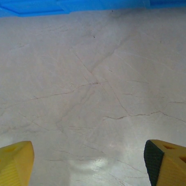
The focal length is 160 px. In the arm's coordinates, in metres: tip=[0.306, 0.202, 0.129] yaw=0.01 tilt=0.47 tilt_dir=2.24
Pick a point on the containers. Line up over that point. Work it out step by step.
Containers: pixel (60, 3)
Spot straight below the gripper: (116, 108)
Gap right in the image ≈ -0.046 m
Gap up in the image ≈ 0.112 m
Image right, in the arm's axes = (cos(yaw), sin(yaw)) = (cos(0.01), sin(0.01)) = (1.000, 0.010)
Image up, in the arm's axes = (-sin(yaw), cos(yaw)) = (-0.010, 1.000)
Move = gap right * image right + gap up * image up = -0.046 * (1.000, 0.010) + 0.112 * (-0.010, 1.000) = (-0.047, 0.112) m
New position = tip + move = (0.306, 0.202) + (-0.047, 0.112) = (0.259, 0.314) m
Length of the move = sqrt((-0.047)^2 + 0.112^2) = 0.121 m
Lined up before moving (within 0.02 m)? 0.121 >= 0.02, so no
